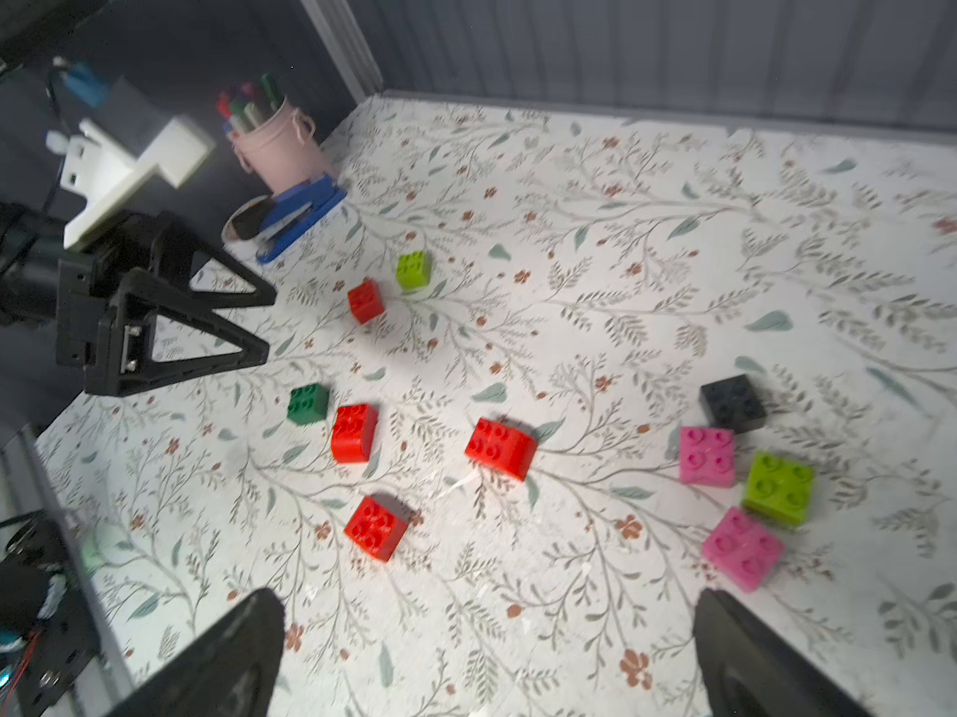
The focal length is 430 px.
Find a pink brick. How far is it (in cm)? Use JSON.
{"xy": [741, 548], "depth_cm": 24.7}
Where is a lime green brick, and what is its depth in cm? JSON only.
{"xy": [779, 477], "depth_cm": 25.8}
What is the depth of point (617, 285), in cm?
39.0
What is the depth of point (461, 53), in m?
0.609
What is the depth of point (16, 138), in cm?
48.4
